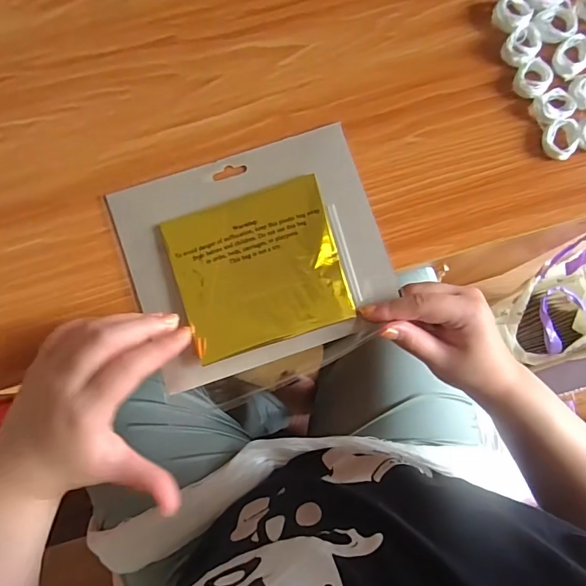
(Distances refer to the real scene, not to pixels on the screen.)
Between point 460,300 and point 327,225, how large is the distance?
0.116 m

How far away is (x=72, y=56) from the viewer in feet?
1.271

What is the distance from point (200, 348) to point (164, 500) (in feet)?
0.350

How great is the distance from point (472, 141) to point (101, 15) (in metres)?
0.315

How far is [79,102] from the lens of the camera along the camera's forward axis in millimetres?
380

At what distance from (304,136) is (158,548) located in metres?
0.451

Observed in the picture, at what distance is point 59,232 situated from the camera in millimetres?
360

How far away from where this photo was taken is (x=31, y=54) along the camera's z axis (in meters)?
0.387

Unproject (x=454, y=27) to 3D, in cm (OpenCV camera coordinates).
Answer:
(13.6, -21.8, 39.1)

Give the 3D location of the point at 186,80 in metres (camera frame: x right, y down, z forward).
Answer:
(-0.084, -0.167, 0.380)

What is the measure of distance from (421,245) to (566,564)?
0.230 metres

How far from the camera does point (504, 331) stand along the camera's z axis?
2.727 feet

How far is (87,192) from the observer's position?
1.191 ft

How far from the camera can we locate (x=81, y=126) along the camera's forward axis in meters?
0.374

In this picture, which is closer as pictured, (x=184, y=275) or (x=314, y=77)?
(x=184, y=275)

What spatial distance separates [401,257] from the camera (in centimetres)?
35.2

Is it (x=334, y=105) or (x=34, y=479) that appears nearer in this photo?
(x=34, y=479)

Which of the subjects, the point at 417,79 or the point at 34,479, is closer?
the point at 34,479

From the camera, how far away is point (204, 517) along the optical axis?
486mm

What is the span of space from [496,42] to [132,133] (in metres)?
0.307

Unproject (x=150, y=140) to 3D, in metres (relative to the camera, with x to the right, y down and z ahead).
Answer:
(-0.112, -0.118, 0.374)
